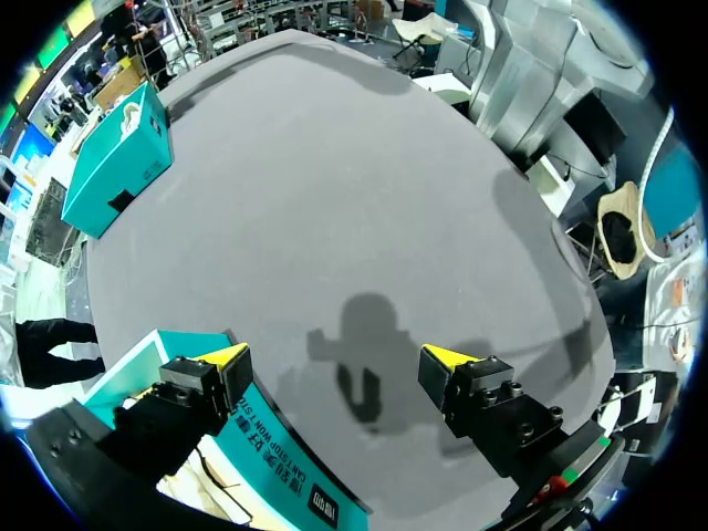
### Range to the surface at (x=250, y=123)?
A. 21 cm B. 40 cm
B. 40 cm

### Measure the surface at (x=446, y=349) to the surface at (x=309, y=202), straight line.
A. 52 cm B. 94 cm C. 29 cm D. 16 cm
C. 29 cm

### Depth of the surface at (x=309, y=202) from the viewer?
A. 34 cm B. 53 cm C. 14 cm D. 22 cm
A. 34 cm

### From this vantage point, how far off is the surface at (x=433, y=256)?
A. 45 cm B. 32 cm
B. 32 cm

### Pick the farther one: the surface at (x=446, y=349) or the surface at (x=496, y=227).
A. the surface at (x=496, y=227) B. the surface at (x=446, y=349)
A. the surface at (x=496, y=227)

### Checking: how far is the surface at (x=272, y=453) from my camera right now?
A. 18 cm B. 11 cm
A. 18 cm

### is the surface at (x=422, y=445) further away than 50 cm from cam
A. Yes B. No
B. No

